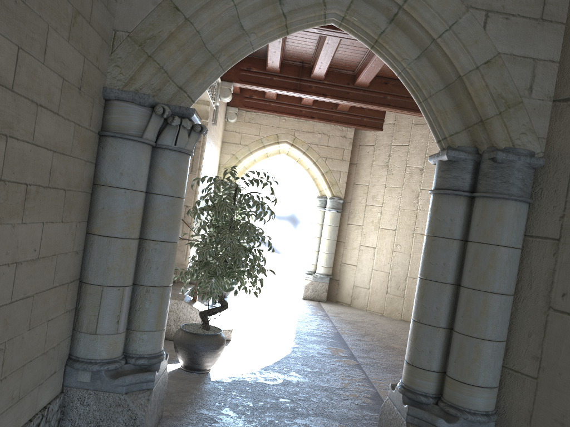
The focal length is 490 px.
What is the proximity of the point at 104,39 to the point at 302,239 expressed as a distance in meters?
8.01

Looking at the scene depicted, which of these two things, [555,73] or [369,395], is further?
[369,395]

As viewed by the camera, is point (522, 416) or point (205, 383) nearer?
point (522, 416)

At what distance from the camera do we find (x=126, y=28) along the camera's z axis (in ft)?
7.50

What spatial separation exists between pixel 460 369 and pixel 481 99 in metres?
1.33

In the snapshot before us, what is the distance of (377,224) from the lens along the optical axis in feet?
26.2

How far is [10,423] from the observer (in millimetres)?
1826

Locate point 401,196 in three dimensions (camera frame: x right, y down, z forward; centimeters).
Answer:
(182, -63, 774)

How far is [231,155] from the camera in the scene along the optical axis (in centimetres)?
809

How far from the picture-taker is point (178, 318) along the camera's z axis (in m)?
4.54

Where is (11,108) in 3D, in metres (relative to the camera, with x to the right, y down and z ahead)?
(-0.84, -0.39, 1.51)

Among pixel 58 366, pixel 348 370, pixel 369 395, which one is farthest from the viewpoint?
pixel 348 370

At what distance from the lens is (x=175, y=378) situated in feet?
11.7

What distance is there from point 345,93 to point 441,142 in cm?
417

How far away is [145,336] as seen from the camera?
249 centimetres

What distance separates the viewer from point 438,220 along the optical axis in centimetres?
258

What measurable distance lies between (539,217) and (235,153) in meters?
6.13

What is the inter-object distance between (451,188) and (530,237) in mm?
462

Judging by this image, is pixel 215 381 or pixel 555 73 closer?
pixel 555 73

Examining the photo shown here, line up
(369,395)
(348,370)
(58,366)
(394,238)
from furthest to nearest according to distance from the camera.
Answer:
1. (394,238)
2. (348,370)
3. (369,395)
4. (58,366)

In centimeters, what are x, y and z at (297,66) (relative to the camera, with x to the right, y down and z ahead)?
(16, -224, 648)

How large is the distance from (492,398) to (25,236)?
2203mm

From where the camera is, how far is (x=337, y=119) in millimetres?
8015
